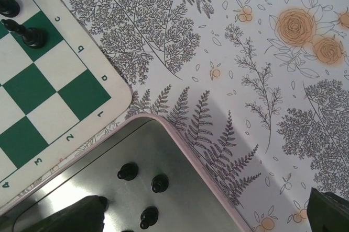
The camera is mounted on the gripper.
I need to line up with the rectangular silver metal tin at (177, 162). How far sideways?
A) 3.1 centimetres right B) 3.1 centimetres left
B
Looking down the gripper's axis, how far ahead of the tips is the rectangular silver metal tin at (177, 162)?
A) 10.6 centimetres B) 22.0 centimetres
A
